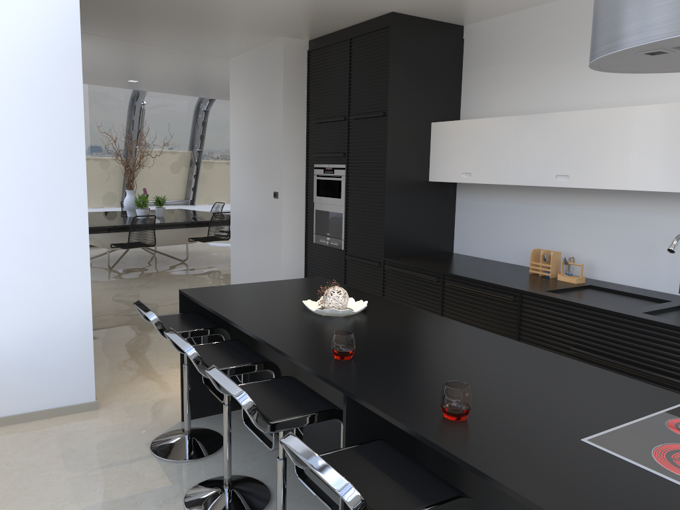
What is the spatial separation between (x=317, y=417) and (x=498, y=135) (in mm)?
3145

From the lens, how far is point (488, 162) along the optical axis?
15.3ft

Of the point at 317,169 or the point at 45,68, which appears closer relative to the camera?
the point at 45,68

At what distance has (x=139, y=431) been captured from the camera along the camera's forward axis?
360 cm

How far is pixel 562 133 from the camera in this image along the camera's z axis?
4070mm

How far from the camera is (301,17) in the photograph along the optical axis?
201 inches

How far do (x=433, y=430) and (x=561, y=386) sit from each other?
2.14 feet

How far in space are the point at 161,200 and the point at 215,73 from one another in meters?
2.52

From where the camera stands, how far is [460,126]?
16.1 ft

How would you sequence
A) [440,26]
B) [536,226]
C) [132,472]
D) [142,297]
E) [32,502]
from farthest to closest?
1. [142,297]
2. [440,26]
3. [536,226]
4. [132,472]
5. [32,502]

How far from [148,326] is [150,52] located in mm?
3221

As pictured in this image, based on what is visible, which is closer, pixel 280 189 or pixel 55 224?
pixel 55 224

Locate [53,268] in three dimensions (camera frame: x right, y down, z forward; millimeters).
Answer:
(-1782, 85, 3663)

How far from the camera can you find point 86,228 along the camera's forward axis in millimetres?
3728

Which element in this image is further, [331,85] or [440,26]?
[331,85]

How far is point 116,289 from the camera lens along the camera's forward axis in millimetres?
7621

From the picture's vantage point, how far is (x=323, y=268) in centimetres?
602

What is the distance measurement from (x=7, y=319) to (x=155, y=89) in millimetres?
7447

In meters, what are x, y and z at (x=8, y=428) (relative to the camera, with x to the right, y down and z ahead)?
(-2.02, 1.06, 3.59)

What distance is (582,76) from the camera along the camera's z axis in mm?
4290

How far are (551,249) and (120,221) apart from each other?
21.4 ft

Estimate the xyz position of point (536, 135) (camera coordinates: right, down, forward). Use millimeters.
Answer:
(1420, -865, 4248)

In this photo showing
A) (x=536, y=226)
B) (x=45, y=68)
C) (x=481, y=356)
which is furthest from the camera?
(x=536, y=226)
